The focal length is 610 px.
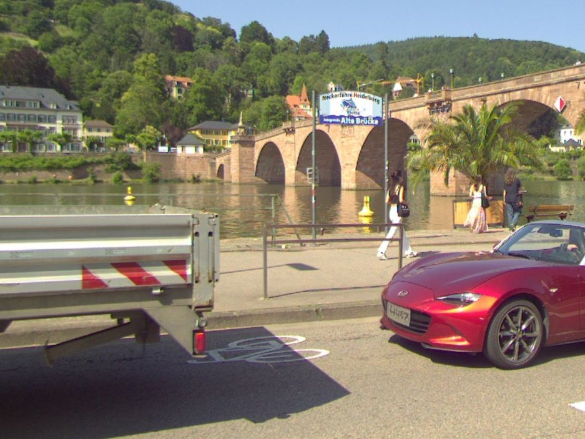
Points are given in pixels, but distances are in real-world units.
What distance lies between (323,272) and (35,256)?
6431mm

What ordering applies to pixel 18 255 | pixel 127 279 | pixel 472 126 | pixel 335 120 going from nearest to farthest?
1. pixel 18 255
2. pixel 127 279
3. pixel 335 120
4. pixel 472 126

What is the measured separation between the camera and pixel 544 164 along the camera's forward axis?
19654 millimetres

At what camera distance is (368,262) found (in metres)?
10.5

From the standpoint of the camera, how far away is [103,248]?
3.59 m

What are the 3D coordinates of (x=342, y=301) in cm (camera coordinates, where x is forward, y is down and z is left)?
(762, 98, -63)

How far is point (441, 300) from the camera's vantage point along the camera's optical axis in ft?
17.3

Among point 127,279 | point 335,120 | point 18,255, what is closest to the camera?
point 18,255

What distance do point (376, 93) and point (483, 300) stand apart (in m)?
8.99

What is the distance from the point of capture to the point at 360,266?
33.5ft

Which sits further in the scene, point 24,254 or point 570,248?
point 570,248

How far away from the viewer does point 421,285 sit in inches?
219

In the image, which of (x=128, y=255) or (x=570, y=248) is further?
(x=570, y=248)

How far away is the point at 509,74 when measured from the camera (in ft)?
206

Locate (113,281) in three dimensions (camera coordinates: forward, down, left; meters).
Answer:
(3.64, 0.33, 0.99)

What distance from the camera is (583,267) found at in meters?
5.57

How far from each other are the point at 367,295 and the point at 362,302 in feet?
0.73

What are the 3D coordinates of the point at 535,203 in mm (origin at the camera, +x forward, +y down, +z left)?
(21194, -534, -8730)

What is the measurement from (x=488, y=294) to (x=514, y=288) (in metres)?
0.27

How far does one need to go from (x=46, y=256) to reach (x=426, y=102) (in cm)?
7710

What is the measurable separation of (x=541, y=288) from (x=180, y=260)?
3296mm

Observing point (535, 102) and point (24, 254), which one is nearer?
point (24, 254)

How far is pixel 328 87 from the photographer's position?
13.2 metres
